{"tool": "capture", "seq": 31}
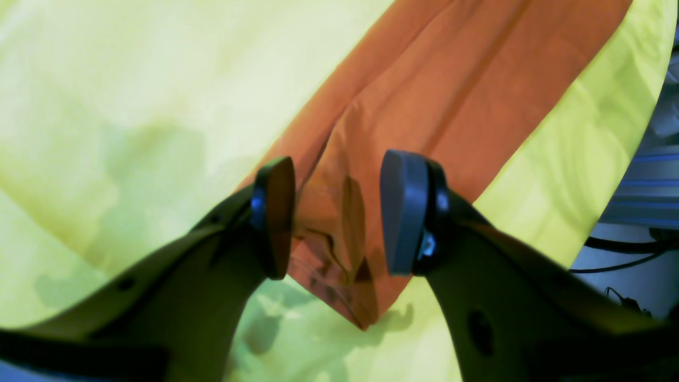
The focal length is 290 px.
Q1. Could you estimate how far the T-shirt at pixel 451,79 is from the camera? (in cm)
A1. 19.6cm.

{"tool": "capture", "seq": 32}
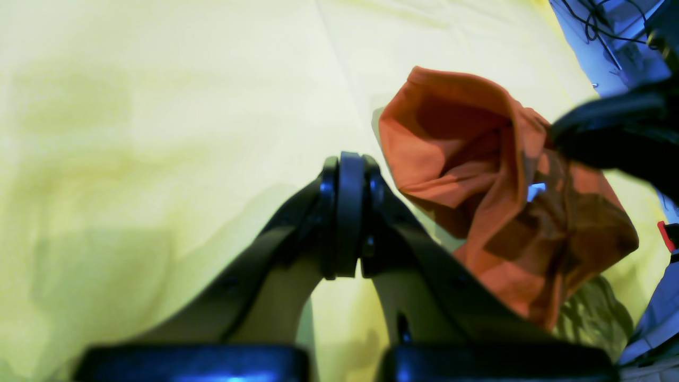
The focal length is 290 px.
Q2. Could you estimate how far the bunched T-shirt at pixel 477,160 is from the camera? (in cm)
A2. 22.0cm.

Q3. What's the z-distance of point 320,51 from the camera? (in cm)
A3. 21.7cm.

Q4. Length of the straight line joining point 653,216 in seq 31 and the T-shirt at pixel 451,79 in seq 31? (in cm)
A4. 23.5cm.

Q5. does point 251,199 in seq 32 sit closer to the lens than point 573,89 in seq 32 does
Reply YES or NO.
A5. YES.

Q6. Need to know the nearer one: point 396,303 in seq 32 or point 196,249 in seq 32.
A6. Point 396,303 in seq 32.

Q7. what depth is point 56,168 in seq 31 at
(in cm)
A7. 14.0cm.

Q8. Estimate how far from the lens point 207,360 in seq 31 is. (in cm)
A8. 7.5cm.

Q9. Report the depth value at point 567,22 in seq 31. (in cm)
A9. 22.3cm.

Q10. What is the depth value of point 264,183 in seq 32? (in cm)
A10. 15.6cm.

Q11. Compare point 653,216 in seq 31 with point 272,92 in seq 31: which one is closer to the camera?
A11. Point 272,92 in seq 31.

